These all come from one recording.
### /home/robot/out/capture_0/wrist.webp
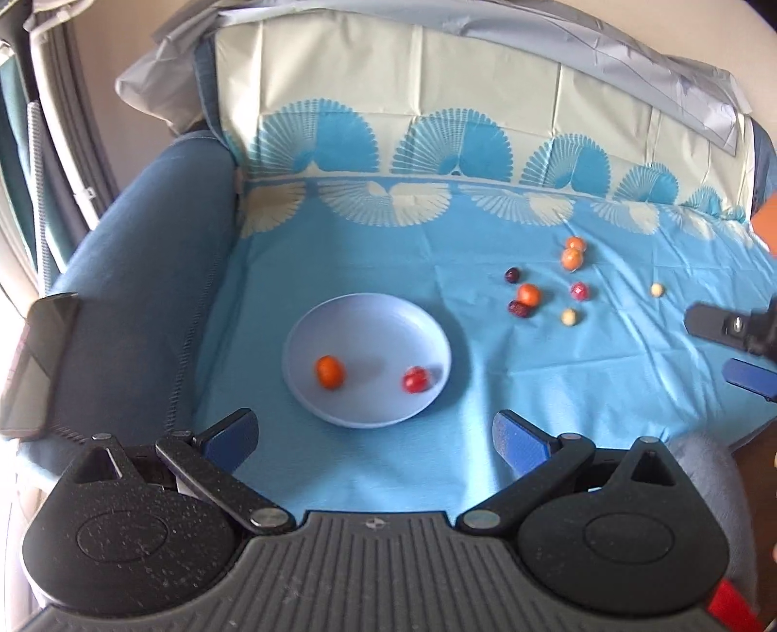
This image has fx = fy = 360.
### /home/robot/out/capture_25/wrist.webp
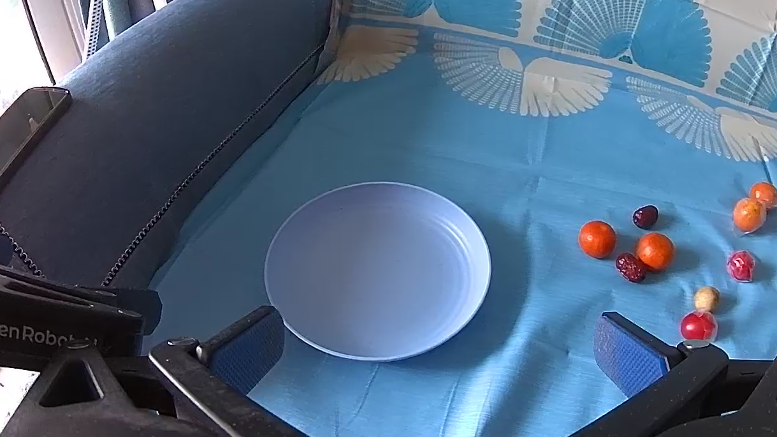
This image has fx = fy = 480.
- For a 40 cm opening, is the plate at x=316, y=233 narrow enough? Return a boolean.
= true
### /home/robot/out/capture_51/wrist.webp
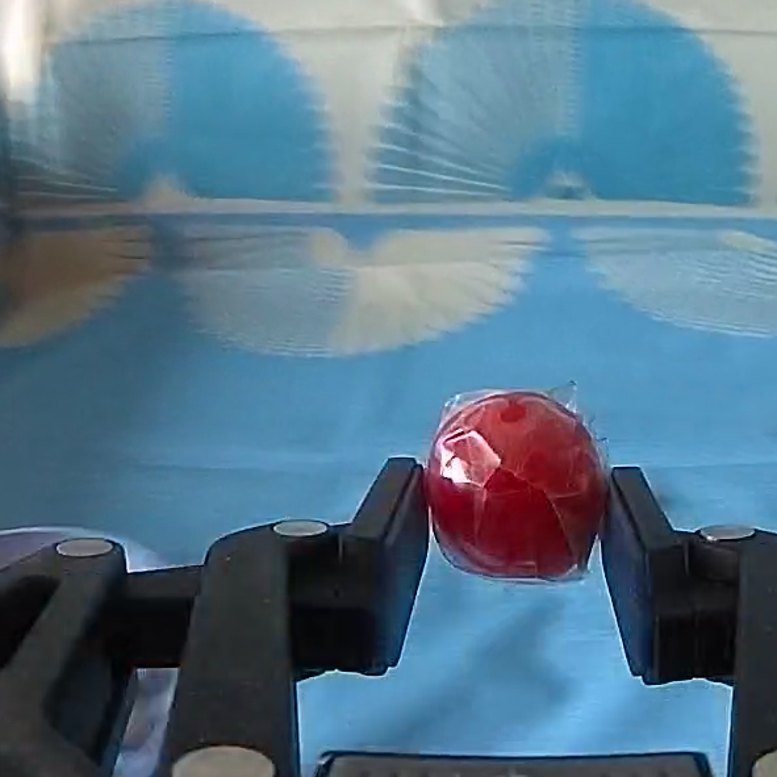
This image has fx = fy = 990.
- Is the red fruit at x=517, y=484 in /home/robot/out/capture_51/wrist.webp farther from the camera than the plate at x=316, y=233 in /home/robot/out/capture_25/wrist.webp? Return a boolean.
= false
